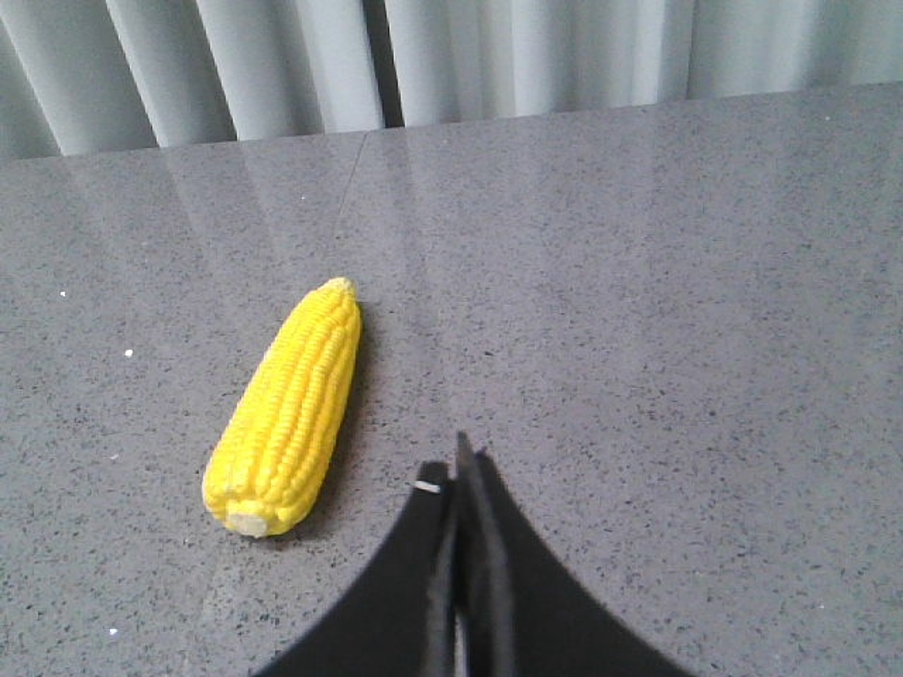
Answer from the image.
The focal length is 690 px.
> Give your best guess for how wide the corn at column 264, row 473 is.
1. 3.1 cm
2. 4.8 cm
2
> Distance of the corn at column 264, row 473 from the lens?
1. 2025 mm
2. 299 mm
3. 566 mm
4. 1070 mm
2
